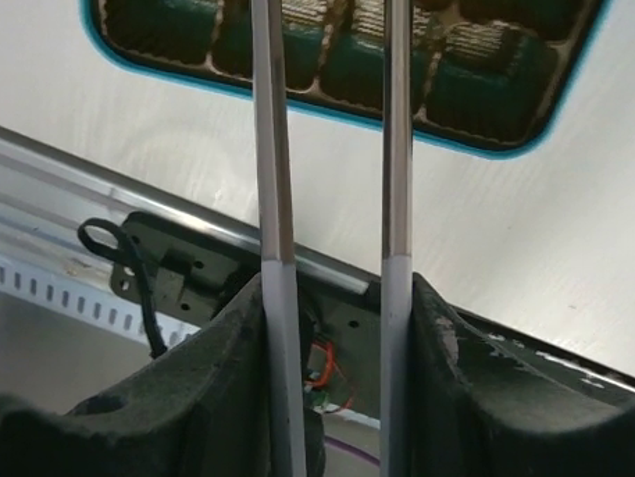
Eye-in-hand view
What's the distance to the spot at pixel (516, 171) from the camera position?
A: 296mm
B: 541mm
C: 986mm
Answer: A
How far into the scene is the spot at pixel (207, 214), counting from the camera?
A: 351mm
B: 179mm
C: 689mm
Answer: A
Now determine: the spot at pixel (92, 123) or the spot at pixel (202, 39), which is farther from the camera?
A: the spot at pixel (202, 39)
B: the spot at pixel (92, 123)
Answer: B
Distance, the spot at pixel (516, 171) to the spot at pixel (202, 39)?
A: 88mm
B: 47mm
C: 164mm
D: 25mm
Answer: C
